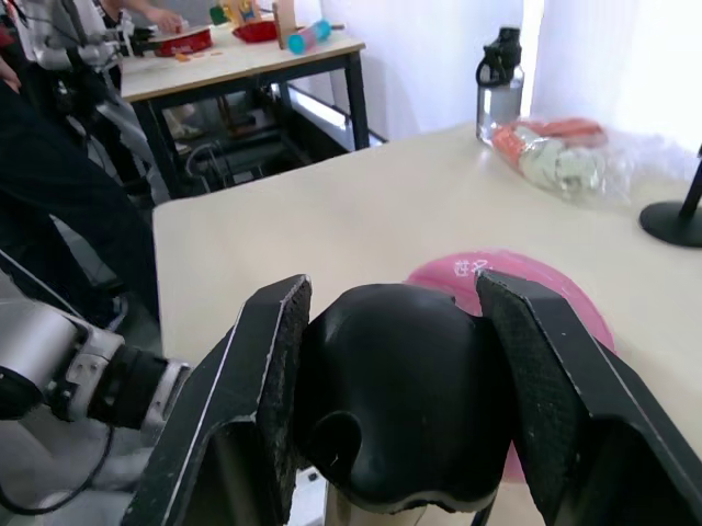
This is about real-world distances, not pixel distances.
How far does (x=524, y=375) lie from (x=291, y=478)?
0.042 meters

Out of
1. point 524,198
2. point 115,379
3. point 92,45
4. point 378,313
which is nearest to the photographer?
point 378,313

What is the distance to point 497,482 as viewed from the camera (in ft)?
0.235

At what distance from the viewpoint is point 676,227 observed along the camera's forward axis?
21.33 inches

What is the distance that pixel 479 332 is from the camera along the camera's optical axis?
81mm

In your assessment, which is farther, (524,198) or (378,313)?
(524,198)

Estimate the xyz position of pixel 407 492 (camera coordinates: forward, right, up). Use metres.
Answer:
(0.064, 0.008, -0.035)

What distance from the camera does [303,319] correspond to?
0.090m

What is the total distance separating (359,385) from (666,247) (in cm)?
61.2

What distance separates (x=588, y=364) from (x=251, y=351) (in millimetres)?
49

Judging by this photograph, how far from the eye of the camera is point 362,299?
8.4 cm

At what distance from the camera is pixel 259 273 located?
23.46 inches

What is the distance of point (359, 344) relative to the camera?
75mm

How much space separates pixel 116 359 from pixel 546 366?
34.9cm

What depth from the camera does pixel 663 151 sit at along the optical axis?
1.968 feet

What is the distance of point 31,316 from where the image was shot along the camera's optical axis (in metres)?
0.321

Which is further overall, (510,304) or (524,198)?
(524,198)

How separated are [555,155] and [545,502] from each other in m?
0.674

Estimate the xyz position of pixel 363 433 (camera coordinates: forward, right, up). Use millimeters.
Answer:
(67, 2, -27)

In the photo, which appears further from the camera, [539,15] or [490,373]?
[539,15]

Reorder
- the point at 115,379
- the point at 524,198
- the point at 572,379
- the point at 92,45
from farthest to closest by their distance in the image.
the point at 92,45
the point at 524,198
the point at 115,379
the point at 572,379

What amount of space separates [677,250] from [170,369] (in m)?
0.588

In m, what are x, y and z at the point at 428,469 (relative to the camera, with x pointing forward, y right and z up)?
(0.065, 0.012, -0.032)
